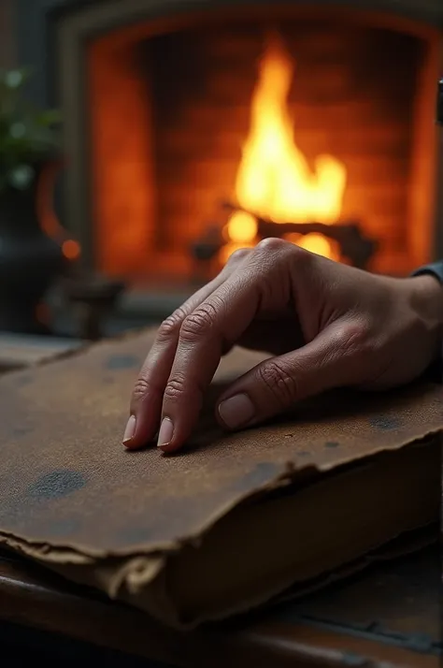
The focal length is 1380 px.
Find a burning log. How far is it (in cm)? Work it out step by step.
Pixel: (271, 228)
Edges: (200, 238), (376, 241)
Span in the image = √((376 - 200)² + (241 - 238)²) = 176 px
True span ≈ 38.0 cm
Depth = focal length × true span / span in the image = 1380 × 38.0 / 176 = 298.0 cm
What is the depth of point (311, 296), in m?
1.177
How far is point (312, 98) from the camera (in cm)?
387.8
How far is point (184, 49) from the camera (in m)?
3.970
